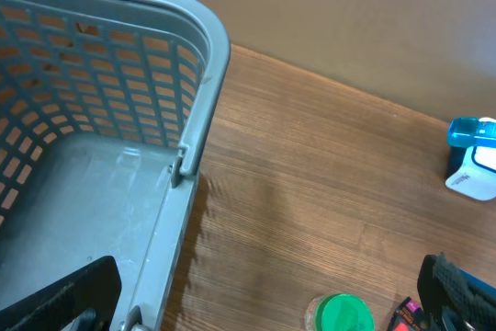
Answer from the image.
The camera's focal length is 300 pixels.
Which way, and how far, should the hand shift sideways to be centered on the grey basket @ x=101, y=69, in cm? About 19.1 centimetres left.
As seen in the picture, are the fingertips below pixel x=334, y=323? No.
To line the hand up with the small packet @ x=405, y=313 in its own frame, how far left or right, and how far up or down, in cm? Move the gripper 20.1 centimetres right and 31.7 centimetres down.
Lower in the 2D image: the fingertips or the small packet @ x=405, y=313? The small packet @ x=405, y=313 is lower in the 2D image.
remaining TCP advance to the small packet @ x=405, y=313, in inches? Approximately 9.0 inches.
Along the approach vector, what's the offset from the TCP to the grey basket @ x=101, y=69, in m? Roughly 0.278 metres.
